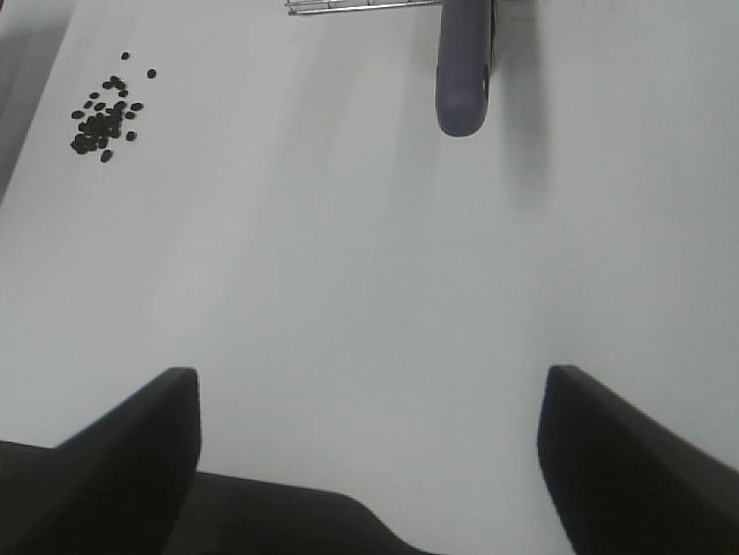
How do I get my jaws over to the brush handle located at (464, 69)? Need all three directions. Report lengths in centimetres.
right by 5.5, up by 5.5, forward by 21.9
